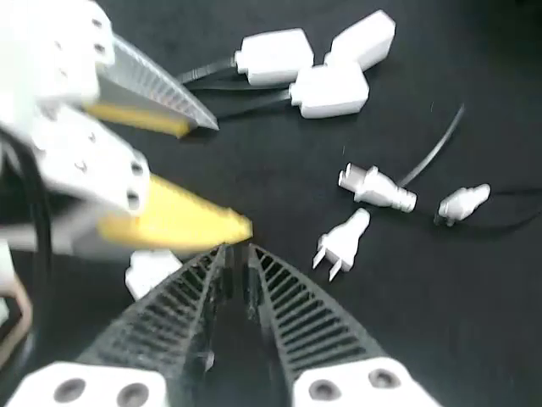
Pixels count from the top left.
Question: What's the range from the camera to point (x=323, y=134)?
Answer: 28.2 cm

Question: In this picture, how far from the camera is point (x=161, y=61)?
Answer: 28.6 cm

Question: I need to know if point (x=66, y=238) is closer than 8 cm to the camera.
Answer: no

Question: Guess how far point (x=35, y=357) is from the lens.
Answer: 20.4 cm

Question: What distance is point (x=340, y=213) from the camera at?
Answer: 26.0 cm

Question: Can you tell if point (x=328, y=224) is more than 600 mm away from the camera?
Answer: no

